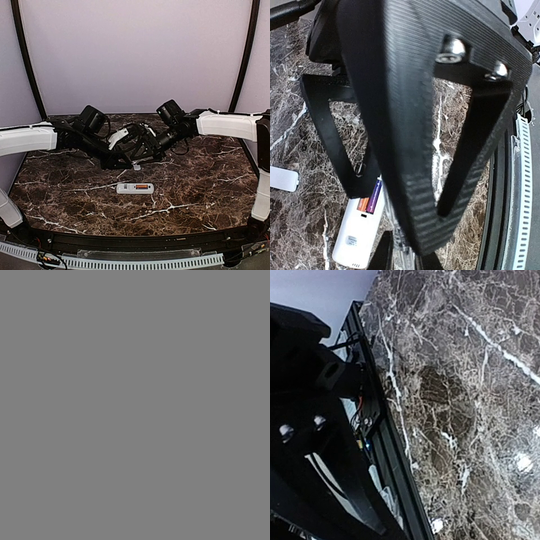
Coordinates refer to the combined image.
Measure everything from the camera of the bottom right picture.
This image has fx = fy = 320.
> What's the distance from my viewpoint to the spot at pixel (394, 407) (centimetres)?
45.5 centimetres
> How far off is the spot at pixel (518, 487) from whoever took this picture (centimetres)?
25.4 centimetres
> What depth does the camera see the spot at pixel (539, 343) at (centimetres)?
25.3 centimetres
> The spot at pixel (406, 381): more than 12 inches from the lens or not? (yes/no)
yes
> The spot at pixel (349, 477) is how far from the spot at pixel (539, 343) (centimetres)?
20.4 centimetres
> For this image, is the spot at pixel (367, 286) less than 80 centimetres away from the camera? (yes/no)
yes
